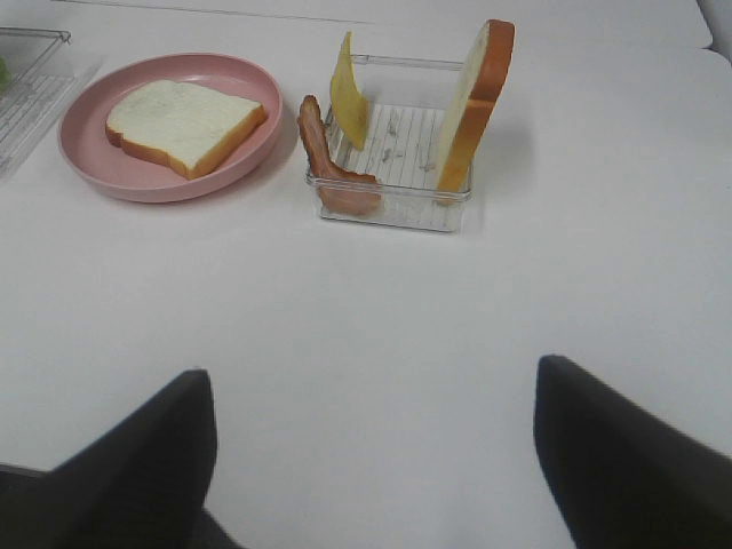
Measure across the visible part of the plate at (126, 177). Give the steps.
Real size ≈ 20.0 cm
Edge pixels: (60, 128), (279, 128)
Apparent size = 279 − 60 = 219 px
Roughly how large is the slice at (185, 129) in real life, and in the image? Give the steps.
Real size ≈ 12.6 cm
Edge pixels: (112, 109), (238, 144)
Apparent size = √((238 − 112)² + (144 − 109)²) = 131 px
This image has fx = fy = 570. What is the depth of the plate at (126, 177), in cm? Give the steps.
Distance from the camera = focal length × real size ÷ apparent size = 570 × 20.0 ÷ 219 = 52.1 cm
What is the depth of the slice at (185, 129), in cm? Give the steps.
Distance from the camera = focal length × real size ÷ apparent size = 570 × 12.6 ÷ 131 = 54.8 cm
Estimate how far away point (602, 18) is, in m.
0.699
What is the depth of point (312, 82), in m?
0.620
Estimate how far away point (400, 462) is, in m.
0.354
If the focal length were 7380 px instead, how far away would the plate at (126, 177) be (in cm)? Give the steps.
Distance from the camera = focal length × real size ÷ apparent size = 7380 × 20.0 ÷ 219 = 674.0 cm
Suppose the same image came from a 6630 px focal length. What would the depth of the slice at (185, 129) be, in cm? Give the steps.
Distance from the camera = focal length × real size ÷ apparent size = 6630 × 12.6 ÷ 131 = 637.7 cm
